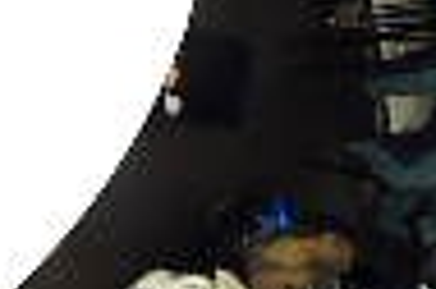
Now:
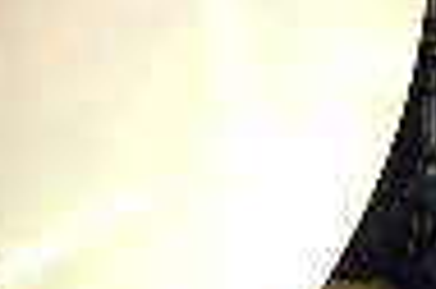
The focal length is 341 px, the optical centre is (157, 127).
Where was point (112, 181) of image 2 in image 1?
out of view
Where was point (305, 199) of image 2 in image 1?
[109, 39]
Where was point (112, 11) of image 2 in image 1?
out of view
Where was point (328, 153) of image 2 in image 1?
[121, 15]
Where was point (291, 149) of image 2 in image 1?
[91, 9]
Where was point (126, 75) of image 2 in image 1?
out of view
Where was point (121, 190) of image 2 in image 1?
[0, 15]
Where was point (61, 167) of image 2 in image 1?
out of view
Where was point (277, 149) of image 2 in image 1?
[82, 7]
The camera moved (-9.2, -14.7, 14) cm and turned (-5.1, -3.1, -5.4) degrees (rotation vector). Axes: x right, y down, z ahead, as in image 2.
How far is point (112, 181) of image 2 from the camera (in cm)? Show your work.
In image 1: out of view, so can't triangulate
Estimated depth ≈ 11.2 cm
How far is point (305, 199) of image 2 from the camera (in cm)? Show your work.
In image 1: (109, 39)
Lens distortion: too large to triangulate
Estimated depth ≈ 16.0 cm
